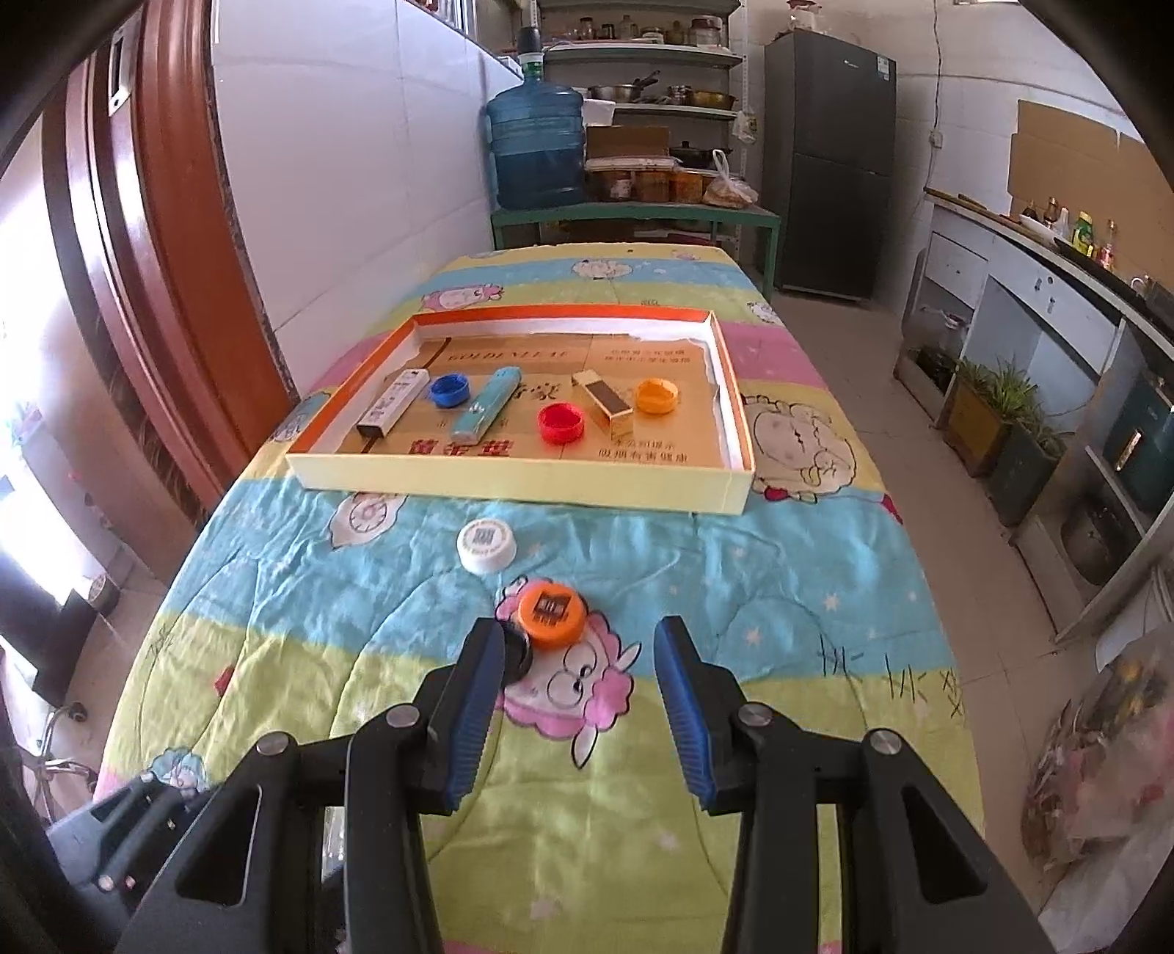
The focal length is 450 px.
Let's figure out how wide the orange cap at [552, 614] is. Report lengths in cm. Just the number.
=> 3.1
Okay, the red cap at [560, 422] versus the orange cap at [552, 614]: which one's closer to the camera?
=> orange cap
How far does the red cap at [560, 422] sit from the orange cap at [552, 614] (cm)? Just the number.
=> 15.5
